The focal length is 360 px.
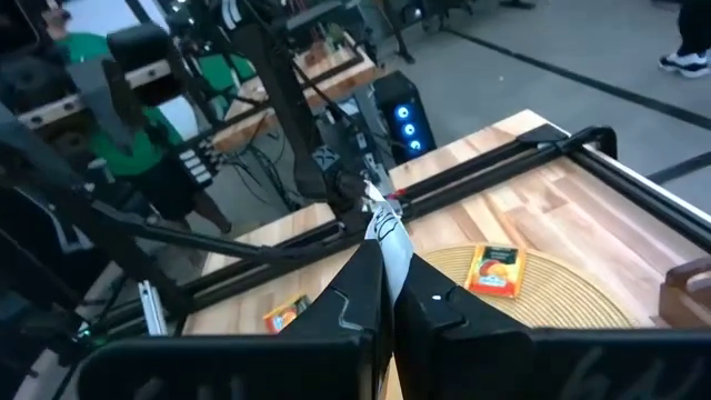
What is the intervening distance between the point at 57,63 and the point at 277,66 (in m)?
0.290

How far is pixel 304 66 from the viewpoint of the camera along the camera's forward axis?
197.8cm

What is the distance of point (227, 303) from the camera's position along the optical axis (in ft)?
2.140

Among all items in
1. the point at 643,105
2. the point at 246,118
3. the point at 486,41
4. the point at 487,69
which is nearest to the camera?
the point at 246,118

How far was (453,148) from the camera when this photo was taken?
74.3 cm

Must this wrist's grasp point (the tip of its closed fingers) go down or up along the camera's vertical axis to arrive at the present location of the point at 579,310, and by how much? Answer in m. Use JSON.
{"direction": "down", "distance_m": 0.104}

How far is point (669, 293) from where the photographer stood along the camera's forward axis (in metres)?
0.328

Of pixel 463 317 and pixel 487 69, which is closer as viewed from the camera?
pixel 463 317

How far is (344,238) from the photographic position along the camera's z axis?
2.059 feet

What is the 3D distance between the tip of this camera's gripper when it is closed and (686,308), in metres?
0.358

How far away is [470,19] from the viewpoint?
4.547 metres

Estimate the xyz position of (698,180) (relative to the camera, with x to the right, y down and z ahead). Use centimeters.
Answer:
(141.3, -6.8, 146.0)

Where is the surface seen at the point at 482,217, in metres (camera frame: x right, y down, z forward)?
(0.201, 0.031, 0.559)

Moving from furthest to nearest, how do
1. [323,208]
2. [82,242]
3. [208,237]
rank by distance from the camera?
[82,242] → [323,208] → [208,237]

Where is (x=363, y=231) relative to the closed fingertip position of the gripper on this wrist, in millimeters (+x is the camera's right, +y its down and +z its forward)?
(9, 40, 515)

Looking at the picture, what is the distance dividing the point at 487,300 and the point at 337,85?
4.123ft

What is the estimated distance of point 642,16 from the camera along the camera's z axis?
9.064ft

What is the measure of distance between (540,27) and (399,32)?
5.559 feet

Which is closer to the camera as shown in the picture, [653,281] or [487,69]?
[653,281]

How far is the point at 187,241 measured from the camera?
0.587 m

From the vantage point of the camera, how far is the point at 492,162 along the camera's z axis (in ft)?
2.090

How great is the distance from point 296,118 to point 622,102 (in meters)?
2.283

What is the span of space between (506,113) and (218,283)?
2.340m

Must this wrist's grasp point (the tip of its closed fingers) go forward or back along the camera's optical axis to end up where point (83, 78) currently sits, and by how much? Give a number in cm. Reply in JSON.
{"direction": "forward", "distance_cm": 12.5}

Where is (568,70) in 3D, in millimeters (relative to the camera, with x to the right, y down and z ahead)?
(1558, -916, 2584)

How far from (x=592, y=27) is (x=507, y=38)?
75.9 centimetres

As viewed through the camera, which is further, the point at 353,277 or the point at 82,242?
the point at 82,242
